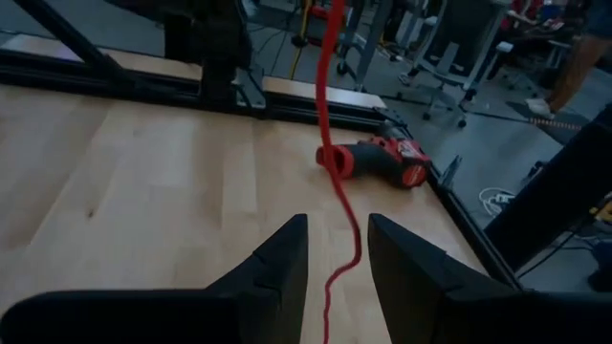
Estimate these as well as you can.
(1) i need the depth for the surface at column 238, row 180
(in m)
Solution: 0.419 m from the camera.
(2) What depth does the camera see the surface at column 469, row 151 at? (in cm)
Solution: 254.4 cm, roughly.
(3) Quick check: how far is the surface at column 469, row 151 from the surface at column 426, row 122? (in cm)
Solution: ~44.2 cm
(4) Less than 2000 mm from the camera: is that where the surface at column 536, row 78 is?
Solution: nope
